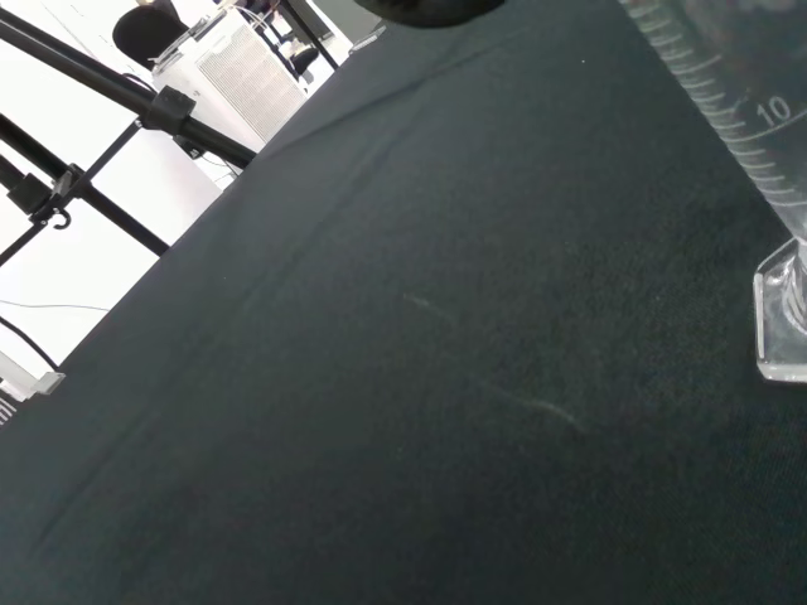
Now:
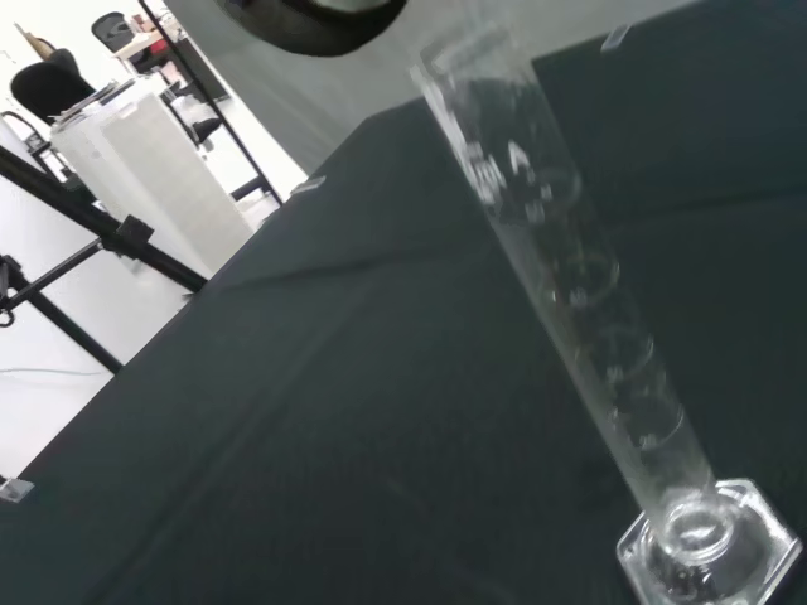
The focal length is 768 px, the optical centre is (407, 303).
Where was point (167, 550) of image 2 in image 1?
[166, 419]
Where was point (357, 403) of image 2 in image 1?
[391, 227]
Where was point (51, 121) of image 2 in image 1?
[151, 65]
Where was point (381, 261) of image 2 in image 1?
[436, 79]
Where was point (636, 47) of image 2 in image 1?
out of view
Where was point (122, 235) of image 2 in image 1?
[158, 106]
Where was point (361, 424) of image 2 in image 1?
[392, 247]
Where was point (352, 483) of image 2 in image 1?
[374, 313]
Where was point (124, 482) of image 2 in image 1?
[143, 357]
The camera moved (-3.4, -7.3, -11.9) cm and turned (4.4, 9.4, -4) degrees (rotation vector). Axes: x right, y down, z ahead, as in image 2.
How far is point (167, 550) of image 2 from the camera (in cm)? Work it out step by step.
Same point in image 1: (166, 419)
Lens distortion: small
Without the rotation = (166, 419) rotated by (-4.4, -9.4, 4) degrees = (3, 467)
Parallax in x = 3 - 167 = -164 px
Pixels from centre = 3 - 407 = -404 px
Depth = (focal length * move right - pixels from centre * move ahead) / parallax = (768 * (-3.4) - (-404) * (-11.9)) / (-164) = (-2611.2 - 4807.6) / (-164) = -7418.8 / (-164) = 45.2 cm
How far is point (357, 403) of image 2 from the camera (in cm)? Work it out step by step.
Same point in image 1: (391, 227)
Lens distortion: small
Without the rotation = (391, 227) rotated by (-4.4, -9.4, 4) degrees = (267, 280)
Parallax in y = 280 - 403 = -123 px
Pixels from centre = 280 - 303 = -23 px
Depth = (focal length * move down - pixels from centre * move ahead) / parallax = (768 * (-7.3) - (-23) * (-11.9)) / (-123) = (-5606.4 - 273.7) / (-123) = -5880.1 / (-123) = 47.8 cm
